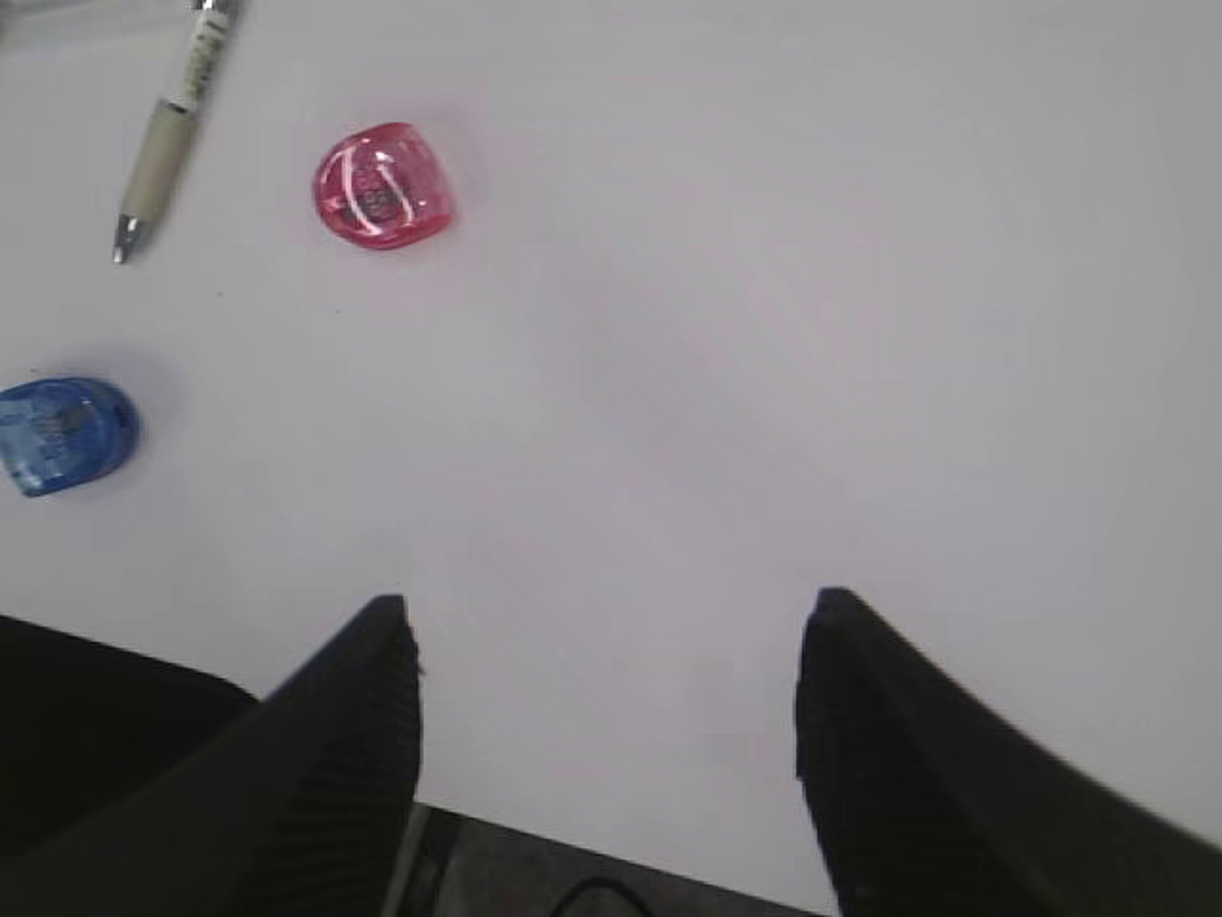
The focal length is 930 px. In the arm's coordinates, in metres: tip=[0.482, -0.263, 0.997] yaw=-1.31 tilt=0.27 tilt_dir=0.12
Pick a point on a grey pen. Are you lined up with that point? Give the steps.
Grey pen: pixel (172, 128)
Spot straight below the gripper: (570, 397)
Offset right in the picture ≈ -0.127 m
Offset up in the picture ≈ 0.089 m
Picture right, in the arm's axes = (cos(yaw), sin(yaw)) = (cos(-1.31), sin(-1.31)) = (0.258, -0.966)
Picture up, in the arm's axes = (-sin(yaw), cos(yaw)) = (0.966, 0.258)
Move = offset right × picture right + offset up × picture up = -0.127 × (0.258, -0.966) + 0.089 × (0.966, 0.258) = (0.053, 0.146) m
Goal = tip + move = (0.482, -0.263) + (0.053, 0.146) = (0.535, -0.117) m
Distance to move = √(0.053² + 0.146²) = 0.155 m
Lined up (within 0.02 m)? 0.155 ≥ 0.02, so no
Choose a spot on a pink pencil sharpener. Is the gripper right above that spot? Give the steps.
Pink pencil sharpener: pixel (384, 195)
Spot straight below the gripper: (570, 397)
Offset right in the picture ≈ -0.060 m
Offset up in the picture ≈ 0.068 m
Picture right, in the arm's axes = (cos(yaw), sin(yaw)) = (cos(-1.31), sin(-1.31)) = (0.258, -0.966)
Picture up, in the arm's axes = (-sin(yaw), cos(yaw)) = (0.966, 0.258)
Move = offset right × picture right + offset up × picture up = -0.060 × (0.258, -0.966) + 0.068 × (0.966, 0.258) = (0.050, 0.076) m
Goal = tip + move = (0.482, -0.263) + (0.050, 0.076) = (0.532, -0.187) m
Distance to move = √(0.050² + 0.076²) = 0.091 m
Lined up (within 0.02 m)? 0.091 ≥ 0.02, so no
